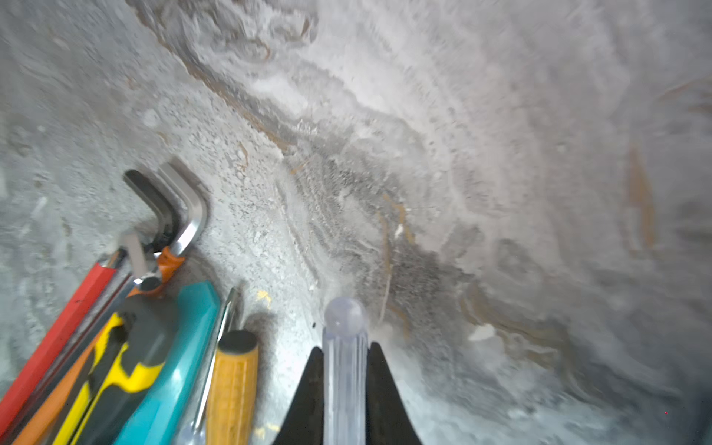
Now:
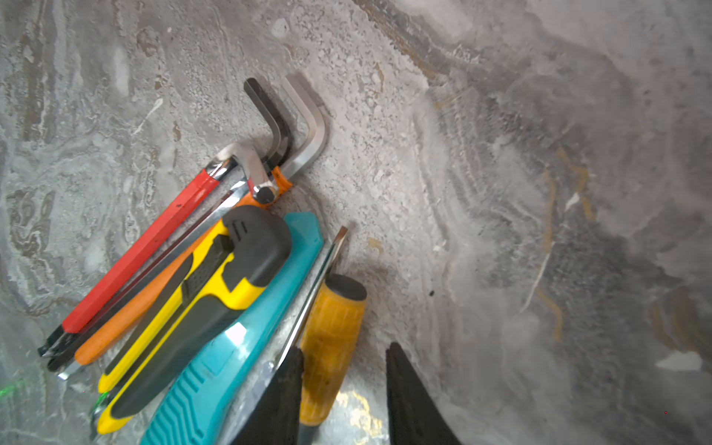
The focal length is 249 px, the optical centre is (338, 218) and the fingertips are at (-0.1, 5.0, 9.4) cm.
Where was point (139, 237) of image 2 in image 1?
[45, 336]
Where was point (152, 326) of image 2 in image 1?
[66, 426]
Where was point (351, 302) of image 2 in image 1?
[241, 355]
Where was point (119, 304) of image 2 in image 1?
[33, 409]
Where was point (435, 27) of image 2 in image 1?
[280, 107]
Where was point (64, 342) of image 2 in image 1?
out of view
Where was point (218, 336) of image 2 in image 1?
[133, 414]
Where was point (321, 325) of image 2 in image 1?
[218, 383]
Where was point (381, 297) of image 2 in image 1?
[275, 338]
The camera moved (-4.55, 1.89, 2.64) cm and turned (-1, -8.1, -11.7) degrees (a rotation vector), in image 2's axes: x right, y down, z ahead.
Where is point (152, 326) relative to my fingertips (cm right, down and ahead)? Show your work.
Same point in image 1: (66, 426)
Lens distortion: small
Without the rotation = (66, 426) rotated by (1, 8.1, 11.7) degrees = (107, 344)
Disparity in x = 107 - 152 = -45 px
Pixels from centre = 107 - 338 = -231 px
Depth = (focal length * move right - pixels from centre * move ahead) / disparity = (249 * (-4.55) - (-231) * 2.64) / (-45) = (-1132.95 - (-609.84)) / (-45) = -523.11 / (-45) = 11.6 cm
Right of the camera ~ -8.7 cm
Down from the camera ~ 4.7 cm
Offset = (right, down, depth) - fingertips = (-8.7, 4.7, 11.6) - (-0.1, 5.0, 9.4) = (-8.6, -0.3, 2.2) cm
Would closing now pinch that exact spot? no
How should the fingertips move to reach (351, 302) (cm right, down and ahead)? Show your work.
Same point in image 1: (241, 355)
Lens distortion: small
Without the rotation = (241, 355) rotated by (1, 8.1, 11.7) degrees = (257, 325)
Disparity in x = 257 - 351 = -94 px
Pixels from centre = 257 - 338 = -81 px
Depth = (focal length * move right - pixels from centre * move ahead) / disparity = (249 * (-4.55) - (-81) * 2.64) / (-94) = (-1132.95 - (-213.84)) / (-94) = -919.11 / (-94) = 9.8 cm
Right of the camera ~ 0.5 cm
Down from the camera ~ 3.1 cm
Offset = (right, down, depth) - fingertips = (0.5, 3.1, 9.8) - (-0.1, 5.0, 9.4) = (0.6, -1.9, 0.4) cm
Would closing now pinch that exact spot? maybe
